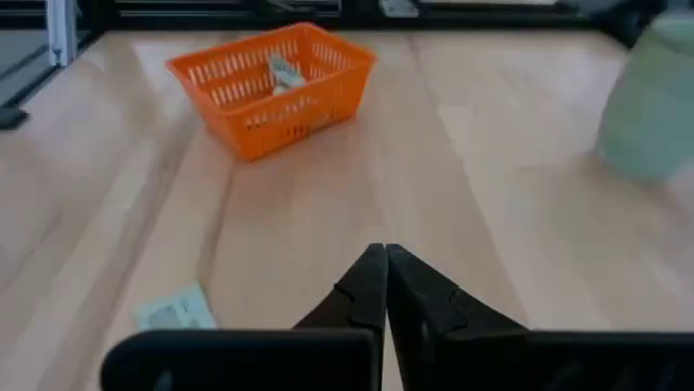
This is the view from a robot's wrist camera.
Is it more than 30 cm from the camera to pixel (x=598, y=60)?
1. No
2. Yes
2
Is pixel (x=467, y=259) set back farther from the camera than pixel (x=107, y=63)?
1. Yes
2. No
2
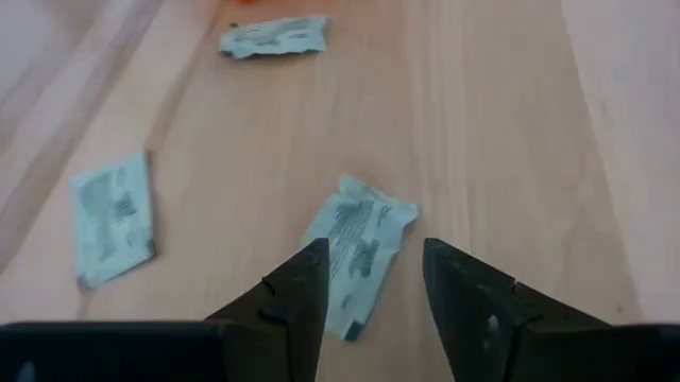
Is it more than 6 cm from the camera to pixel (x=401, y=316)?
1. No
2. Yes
2
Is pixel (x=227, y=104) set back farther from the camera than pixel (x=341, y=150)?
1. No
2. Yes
2
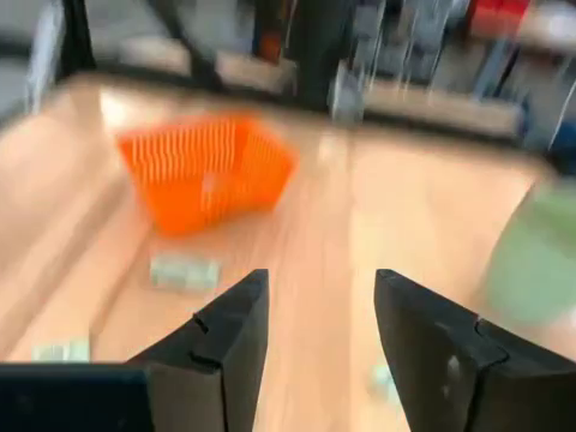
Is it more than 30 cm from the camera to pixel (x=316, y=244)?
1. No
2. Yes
2
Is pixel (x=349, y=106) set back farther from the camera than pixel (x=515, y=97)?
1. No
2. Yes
1
